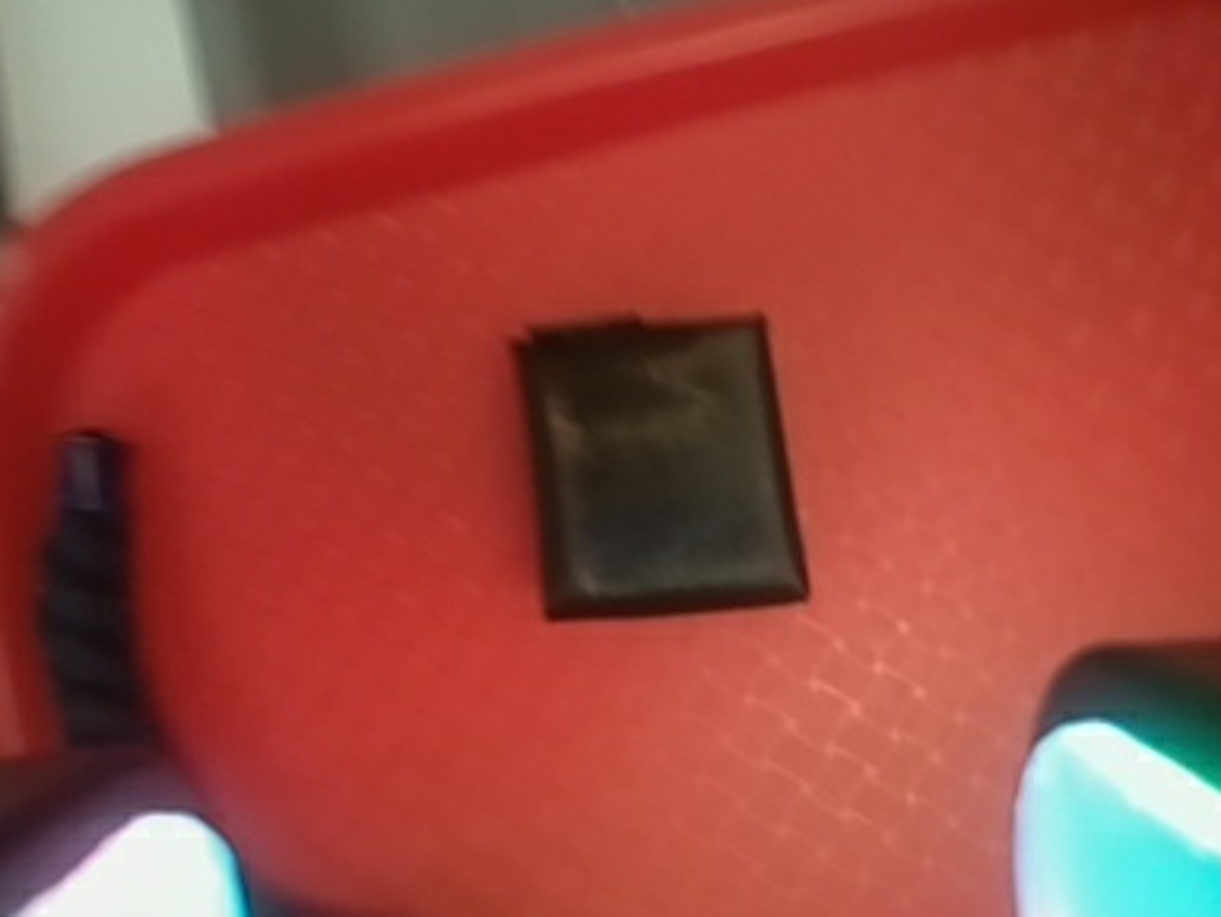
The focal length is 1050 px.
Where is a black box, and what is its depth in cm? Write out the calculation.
Position in the image: (661, 461)
Edges: (646, 326), (678, 613)
Size in the image = √((678 − 646)² + (613 − 326)²) = 289 px
Actual size ≈ 4.8 cm
Depth = focal length × actual size ÷ size in the image = 1050 × 4.8 ÷ 289 = 17.4 cm
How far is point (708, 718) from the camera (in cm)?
18.8
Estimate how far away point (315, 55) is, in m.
0.208
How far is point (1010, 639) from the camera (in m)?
0.187
